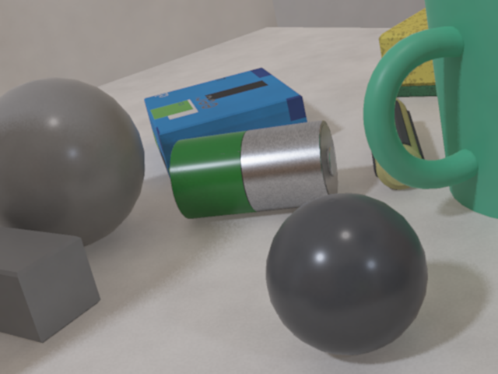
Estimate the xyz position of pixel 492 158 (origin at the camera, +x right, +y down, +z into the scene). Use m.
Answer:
(0.080, -0.009, 0.255)

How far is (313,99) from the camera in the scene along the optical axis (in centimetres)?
45.4

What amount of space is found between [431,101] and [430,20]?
0.142 meters

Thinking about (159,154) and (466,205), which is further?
(159,154)

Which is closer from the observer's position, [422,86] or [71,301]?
[71,301]

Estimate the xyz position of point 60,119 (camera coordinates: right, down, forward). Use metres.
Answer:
(-0.069, -0.025, 0.284)

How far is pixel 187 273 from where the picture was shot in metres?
0.276

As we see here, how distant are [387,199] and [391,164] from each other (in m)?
0.052

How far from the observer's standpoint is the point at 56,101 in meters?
0.288

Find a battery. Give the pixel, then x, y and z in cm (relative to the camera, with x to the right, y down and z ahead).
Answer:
(254, 170), at (0.2, -0.6, 29.4)

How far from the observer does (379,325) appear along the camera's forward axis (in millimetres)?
189

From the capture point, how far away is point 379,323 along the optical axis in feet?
0.619

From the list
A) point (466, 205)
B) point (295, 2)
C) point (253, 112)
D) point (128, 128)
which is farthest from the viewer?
point (295, 2)

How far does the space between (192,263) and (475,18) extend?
5.07 inches

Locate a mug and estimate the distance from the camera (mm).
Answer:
[457,103], 260 mm

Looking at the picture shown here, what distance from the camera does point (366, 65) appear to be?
504 mm

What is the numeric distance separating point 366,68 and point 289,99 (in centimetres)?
14.7

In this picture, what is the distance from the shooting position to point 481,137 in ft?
0.838

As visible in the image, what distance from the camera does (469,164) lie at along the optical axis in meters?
0.261
